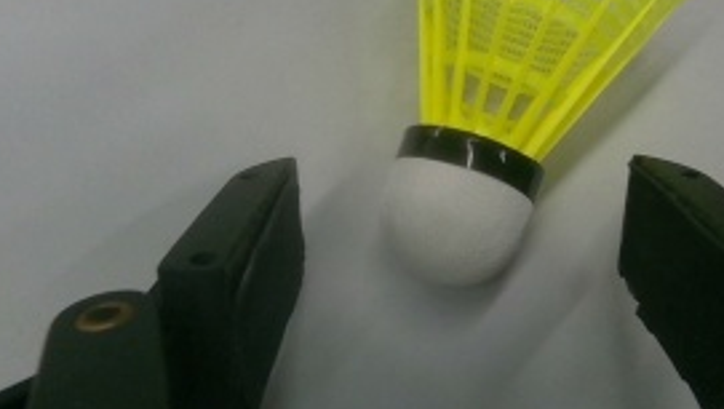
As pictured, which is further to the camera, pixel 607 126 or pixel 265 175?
pixel 607 126

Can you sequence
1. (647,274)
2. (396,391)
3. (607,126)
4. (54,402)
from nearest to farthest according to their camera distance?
1. (54,402)
2. (647,274)
3. (396,391)
4. (607,126)

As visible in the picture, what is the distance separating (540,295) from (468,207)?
38 mm

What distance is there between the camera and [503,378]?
0.347ft

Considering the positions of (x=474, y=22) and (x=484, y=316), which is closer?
(x=474, y=22)

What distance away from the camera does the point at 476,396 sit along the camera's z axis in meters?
0.104

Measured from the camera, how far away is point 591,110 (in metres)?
0.129

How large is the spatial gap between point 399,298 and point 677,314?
5.0 cm

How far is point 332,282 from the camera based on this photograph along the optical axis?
0.112 m

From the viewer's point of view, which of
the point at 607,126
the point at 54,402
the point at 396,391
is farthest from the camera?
the point at 607,126

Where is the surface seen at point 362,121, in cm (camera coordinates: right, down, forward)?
(0.0, -1.8, 12.6)

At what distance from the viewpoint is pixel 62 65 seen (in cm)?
12.9

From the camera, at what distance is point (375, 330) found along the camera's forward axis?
0.109 meters

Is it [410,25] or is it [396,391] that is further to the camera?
[410,25]

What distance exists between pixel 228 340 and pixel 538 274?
0.068m

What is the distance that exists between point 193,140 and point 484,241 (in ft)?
0.222

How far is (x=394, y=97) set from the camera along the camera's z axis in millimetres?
129

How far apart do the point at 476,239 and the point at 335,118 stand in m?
0.053

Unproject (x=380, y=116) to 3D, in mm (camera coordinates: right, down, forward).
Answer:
(4, -19, 127)

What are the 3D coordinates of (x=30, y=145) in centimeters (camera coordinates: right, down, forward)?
(-6.6, -1.2, 12.1)

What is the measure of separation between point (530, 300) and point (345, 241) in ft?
0.123

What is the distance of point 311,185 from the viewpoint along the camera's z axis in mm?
120

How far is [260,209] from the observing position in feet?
0.267
